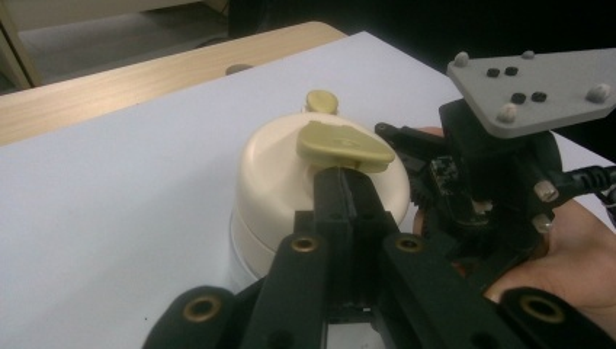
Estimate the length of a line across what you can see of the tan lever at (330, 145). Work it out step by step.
Real size: about 3.5 cm
Opposite edges: (296, 141), (394, 155)
Size in pixels = sqrt((394 - 296)^2 + (155 - 141)^2) = 99 px
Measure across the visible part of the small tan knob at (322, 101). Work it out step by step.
Real size: about 1.8 cm
Opposite edges: (305, 99), (337, 103)
Size in pixels = sqrt((337 - 305)^2 + (103 - 99)^2) = 32 px
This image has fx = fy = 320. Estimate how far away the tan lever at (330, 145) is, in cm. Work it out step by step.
Depth = focal length * real size / size in pixels = 320 * 3.5 / 99 = 11.3 cm
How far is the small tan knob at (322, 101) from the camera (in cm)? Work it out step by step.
Depth = focal length * real size / size in pixels = 320 * 1.8 / 32 = 18.0 cm
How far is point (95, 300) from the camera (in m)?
0.189
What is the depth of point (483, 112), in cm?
10.7
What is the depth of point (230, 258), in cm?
22.0
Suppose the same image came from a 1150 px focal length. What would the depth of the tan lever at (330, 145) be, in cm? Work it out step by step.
Depth = focal length * real size / size in pixels = 1150 * 3.5 / 99 = 40.7 cm
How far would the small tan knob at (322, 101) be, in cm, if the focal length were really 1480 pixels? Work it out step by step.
Depth = focal length * real size / size in pixels = 1480 * 1.8 / 32 = 83.2 cm
